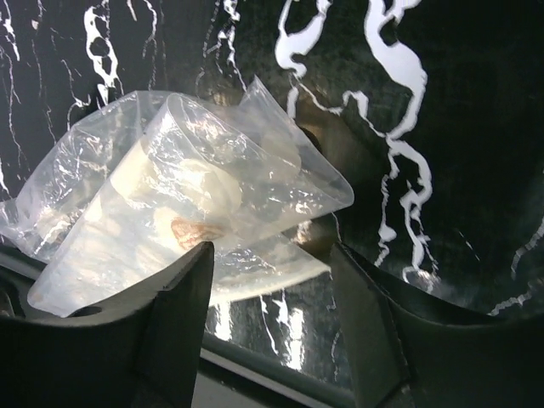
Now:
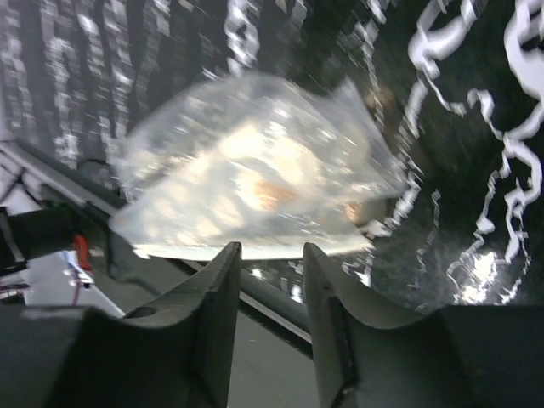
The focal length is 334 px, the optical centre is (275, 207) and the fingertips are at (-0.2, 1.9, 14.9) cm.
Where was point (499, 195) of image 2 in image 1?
[393, 199]
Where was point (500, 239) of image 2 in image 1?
[404, 245]
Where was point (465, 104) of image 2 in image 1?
[343, 108]
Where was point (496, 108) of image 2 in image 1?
[373, 108]
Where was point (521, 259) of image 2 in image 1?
[427, 264]
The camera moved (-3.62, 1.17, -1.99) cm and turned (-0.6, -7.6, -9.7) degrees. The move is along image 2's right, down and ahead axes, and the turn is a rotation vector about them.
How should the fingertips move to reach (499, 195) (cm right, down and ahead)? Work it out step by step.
Match in image 1: (393, 199)
Lens distortion: small
Corrected for the turn = (393, 199) rotated by (0.6, 7.6, 9.7) degrees = (445, 220)
Disparity in x = 445 - 499 = -54 px
Pixels from centre = 445 - 275 = 170 px
Depth = (focal length · move right - pixels from centre · move ahead) / disparity = (334 · (-3.62) - 170 · (-1.99)) / (-54) = (-1209.08 - (-338.3)) / (-54) = -870.78 / (-54) = 16.1 cm
Right of the camera = (x - centre x) · depth / focal length = (499 - 275) · 16.1 / 334 = 10.8 cm
Down from the camera = (y - centre y) · depth / focal length = (195 - 207) · 16.1 / 334 = -0.6 cm
From the fingertips = (right, down, depth) - fingertips = (10.8, -0.6, 16.1) - (-0.2, 1.9, 14.9) = (11.0, -2.5, 1.2) cm
Between the fingers? no
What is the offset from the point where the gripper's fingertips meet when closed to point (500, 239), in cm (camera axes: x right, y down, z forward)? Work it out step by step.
Match in image 1: (404, 245)
Lens distortion: small
Corrected for the turn = (404, 245) rotated by (0.6, 7.6, 9.7) degrees = (449, 270)
Disparity in x = 449 - 500 = -51 px
Pixels from centre = 449 - 275 = 174 px
Depth = (focal length · move right - pixels from centre · move ahead) / disparity = (334 · (-3.62) - 174 · (-1.99)) / (-51) = (-1209.08 - (-346.26)) / (-51) = -862.82 / (-51) = 16.9 cm
Right of the camera = (x - centre x) · depth / focal length = (500 - 275) · 16.9 / 334 = 11.4 cm
Down from the camera = (y - centre y) · depth / focal length = (239 - 207) · 16.9 / 334 = 1.6 cm
From the fingertips = (right, down, depth) - fingertips = (11.4, 1.6, 16.9) - (-0.2, 1.9, 14.9) = (11.6, -0.3, 2.0) cm
Between the fingers? no
